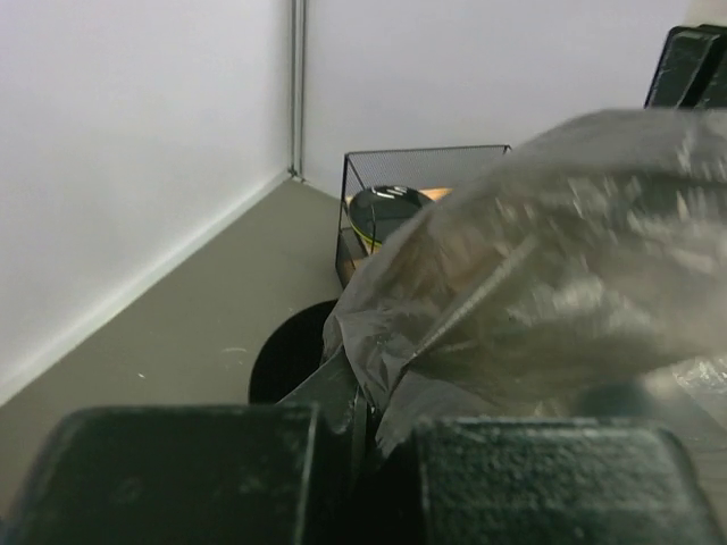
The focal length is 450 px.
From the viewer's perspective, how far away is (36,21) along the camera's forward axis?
49.5 centimetres

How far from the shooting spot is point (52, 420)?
599 millimetres

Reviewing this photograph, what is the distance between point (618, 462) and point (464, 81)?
84.6 centimetres

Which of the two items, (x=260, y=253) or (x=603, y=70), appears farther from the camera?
(x=260, y=253)

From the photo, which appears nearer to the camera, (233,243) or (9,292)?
(9,292)

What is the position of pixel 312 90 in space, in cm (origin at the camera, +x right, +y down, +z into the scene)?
(-12.0, -39.1, 94.4)

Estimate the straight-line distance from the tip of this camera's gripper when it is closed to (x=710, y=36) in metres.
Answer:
0.26

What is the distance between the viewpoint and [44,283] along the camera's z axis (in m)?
0.62

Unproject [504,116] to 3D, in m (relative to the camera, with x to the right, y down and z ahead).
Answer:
(0.241, -0.279, 0.786)

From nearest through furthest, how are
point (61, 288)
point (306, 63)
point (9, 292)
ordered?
point (9, 292)
point (61, 288)
point (306, 63)

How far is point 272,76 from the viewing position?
2.909 feet

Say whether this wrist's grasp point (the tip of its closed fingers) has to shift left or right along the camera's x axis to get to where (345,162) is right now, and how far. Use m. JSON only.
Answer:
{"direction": "left", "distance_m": 0.038}

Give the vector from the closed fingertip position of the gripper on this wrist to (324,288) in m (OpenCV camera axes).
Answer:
(-0.084, 0.010, 0.671)

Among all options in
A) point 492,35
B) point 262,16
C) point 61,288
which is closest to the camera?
point 61,288

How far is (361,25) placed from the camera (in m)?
0.81

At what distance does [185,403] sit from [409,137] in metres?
0.64

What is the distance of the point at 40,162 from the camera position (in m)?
0.56

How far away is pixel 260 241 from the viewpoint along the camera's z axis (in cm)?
88.3

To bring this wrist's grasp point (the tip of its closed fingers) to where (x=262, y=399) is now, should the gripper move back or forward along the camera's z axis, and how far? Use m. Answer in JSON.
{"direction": "forward", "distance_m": 0.284}

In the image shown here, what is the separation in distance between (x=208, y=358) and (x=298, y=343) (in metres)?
0.27

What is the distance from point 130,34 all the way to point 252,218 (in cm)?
40.2

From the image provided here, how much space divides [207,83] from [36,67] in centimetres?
27.4

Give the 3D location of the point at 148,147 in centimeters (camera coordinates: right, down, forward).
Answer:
(-34.8, -19.8, 69.2)

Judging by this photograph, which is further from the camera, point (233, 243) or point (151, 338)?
point (233, 243)

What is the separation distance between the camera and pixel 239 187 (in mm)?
941

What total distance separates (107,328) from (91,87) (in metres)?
0.36

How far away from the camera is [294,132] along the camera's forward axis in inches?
40.08
